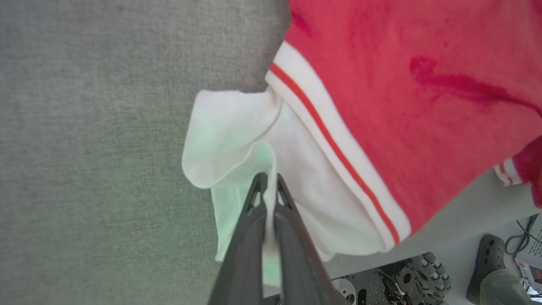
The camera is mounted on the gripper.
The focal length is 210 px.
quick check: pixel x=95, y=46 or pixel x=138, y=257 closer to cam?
pixel x=95, y=46
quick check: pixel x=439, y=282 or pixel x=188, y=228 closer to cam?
pixel x=188, y=228
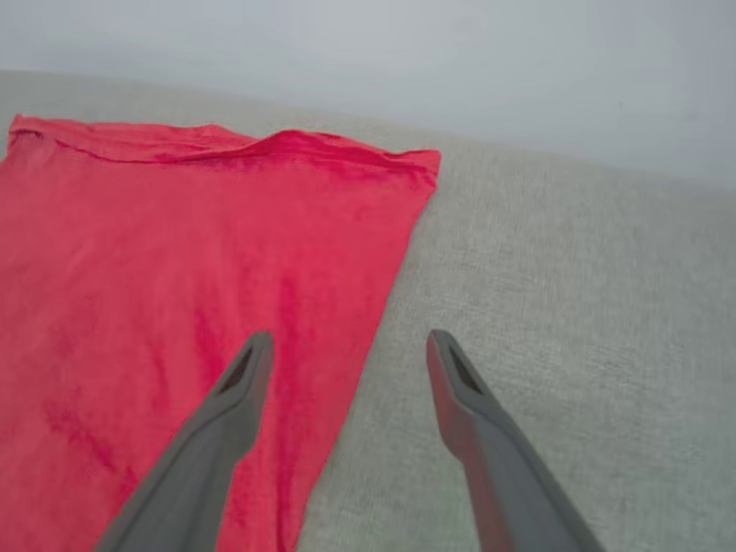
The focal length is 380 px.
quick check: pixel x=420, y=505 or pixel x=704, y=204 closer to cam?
pixel x=420, y=505
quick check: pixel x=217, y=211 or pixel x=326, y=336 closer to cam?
pixel x=326, y=336
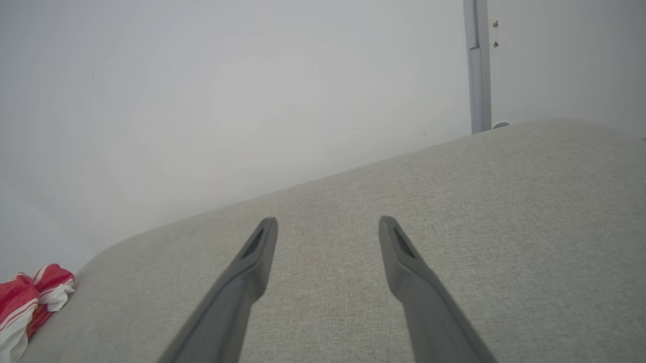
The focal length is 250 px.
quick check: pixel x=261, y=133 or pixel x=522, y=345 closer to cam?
pixel x=522, y=345
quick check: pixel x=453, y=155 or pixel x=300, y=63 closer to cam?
pixel x=453, y=155
